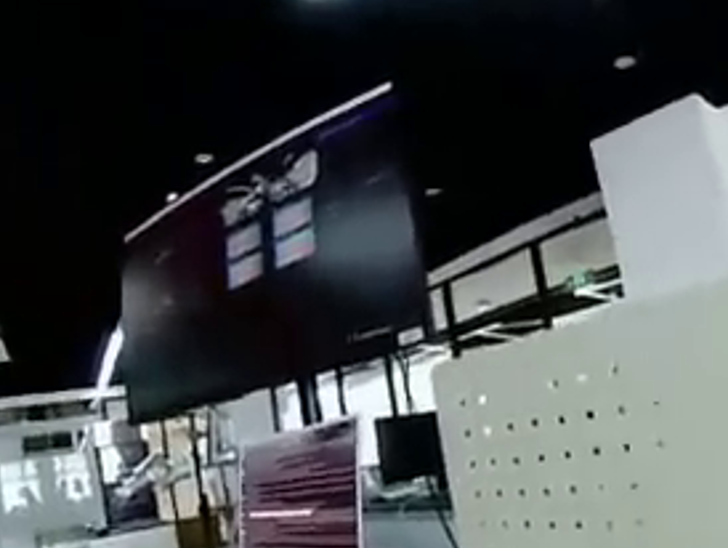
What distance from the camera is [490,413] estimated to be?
16.79 inches

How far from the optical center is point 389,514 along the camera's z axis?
8.413ft

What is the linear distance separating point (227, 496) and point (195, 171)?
7.834 ft

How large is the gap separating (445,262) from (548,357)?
4430mm

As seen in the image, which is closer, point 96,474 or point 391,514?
point 391,514

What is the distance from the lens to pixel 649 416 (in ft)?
1.002

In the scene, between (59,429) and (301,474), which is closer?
(301,474)

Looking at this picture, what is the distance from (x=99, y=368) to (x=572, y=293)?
4.466 metres

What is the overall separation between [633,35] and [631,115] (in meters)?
0.629

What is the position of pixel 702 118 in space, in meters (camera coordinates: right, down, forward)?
(1.630, -0.895, 2.433)

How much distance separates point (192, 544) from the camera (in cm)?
386.3

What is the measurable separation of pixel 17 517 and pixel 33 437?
785 millimetres

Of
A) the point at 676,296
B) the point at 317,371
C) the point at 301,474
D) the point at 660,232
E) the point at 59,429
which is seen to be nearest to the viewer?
the point at 676,296

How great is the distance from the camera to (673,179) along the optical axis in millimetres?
2537

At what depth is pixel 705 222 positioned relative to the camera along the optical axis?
2.356 m

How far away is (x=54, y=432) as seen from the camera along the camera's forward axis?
4.837m

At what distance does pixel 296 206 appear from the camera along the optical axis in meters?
0.769

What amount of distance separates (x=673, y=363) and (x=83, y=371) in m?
5.935

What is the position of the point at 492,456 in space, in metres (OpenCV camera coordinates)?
(0.101, 0.144, 0.421)

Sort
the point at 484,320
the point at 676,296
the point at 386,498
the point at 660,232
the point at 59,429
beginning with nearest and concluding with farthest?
the point at 676,296, the point at 660,232, the point at 386,498, the point at 484,320, the point at 59,429

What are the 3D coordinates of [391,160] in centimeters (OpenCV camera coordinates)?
(3.0, -14.2, 69.6)

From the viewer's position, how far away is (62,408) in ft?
16.444

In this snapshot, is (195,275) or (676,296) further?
(195,275)
